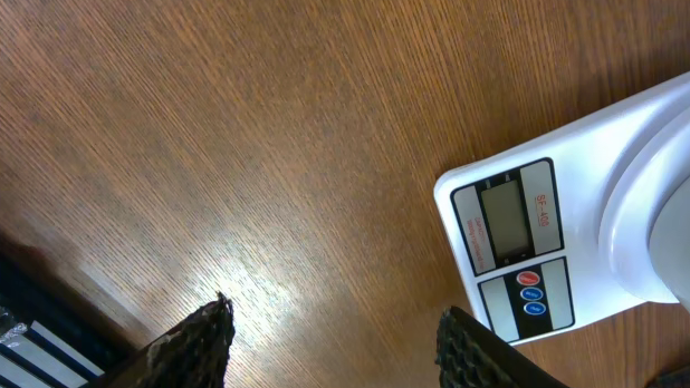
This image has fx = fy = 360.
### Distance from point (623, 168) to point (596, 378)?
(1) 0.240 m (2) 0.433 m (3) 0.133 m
(1) 0.240 m

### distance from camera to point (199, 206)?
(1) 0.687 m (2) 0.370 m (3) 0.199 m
(3) 0.199 m

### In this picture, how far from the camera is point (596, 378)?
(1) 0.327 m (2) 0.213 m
(1) 0.327 m

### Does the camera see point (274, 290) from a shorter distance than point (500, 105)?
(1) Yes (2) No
(2) No

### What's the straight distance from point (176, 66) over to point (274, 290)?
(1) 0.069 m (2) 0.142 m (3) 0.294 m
(2) 0.142 m

